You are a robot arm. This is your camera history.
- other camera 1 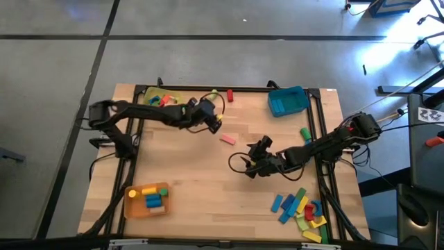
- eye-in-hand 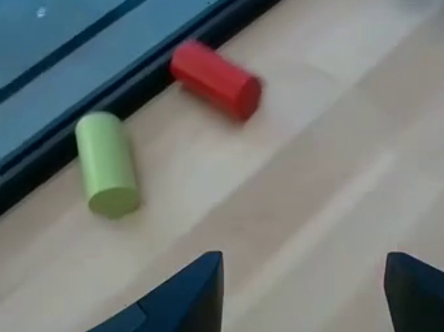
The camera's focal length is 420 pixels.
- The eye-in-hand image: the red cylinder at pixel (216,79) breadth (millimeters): 30
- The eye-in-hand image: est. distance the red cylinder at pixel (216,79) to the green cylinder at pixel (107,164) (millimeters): 86
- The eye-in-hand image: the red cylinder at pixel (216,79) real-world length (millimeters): 67
